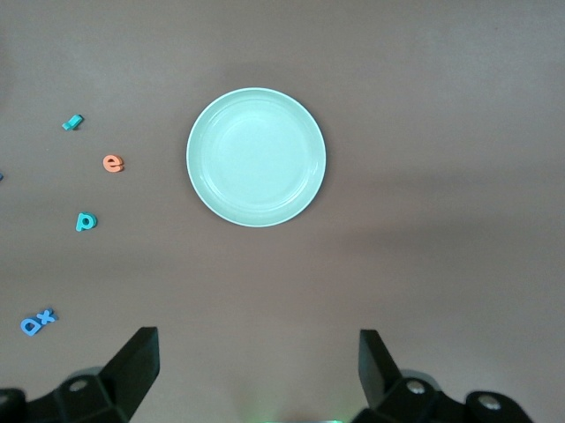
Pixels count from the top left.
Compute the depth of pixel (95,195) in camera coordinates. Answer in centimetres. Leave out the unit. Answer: 52.6
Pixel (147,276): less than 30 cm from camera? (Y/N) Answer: N.
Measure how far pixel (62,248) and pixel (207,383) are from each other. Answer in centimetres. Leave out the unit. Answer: 34.9
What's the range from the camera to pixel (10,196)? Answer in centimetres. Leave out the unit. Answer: 52.6
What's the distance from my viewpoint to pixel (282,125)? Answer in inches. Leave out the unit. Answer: 19.4
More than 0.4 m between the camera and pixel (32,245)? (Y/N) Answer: Y.
